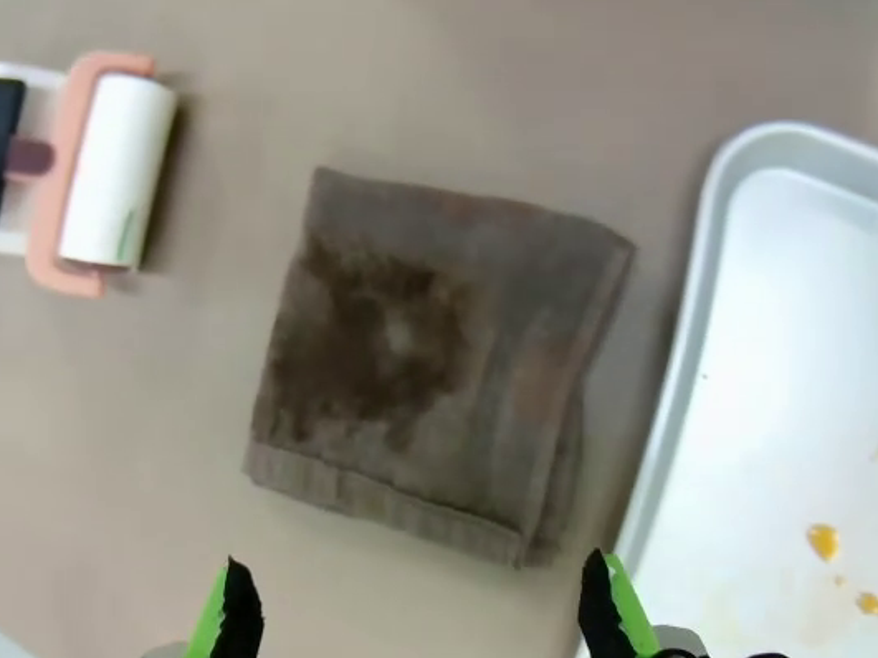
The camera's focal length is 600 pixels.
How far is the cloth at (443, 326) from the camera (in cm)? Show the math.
Real size ≈ 15.6 cm
Endpoints: (396, 526), (475, 197)
Apparent size = √((475 - 396)² + (526 - 197)²) = 338 px
Depth = focal length × real size / apparent size = 600 × 15.6 / 338 = 27.7 cm
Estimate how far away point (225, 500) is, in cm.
32.7
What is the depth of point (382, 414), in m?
0.279
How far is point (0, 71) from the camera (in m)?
0.250
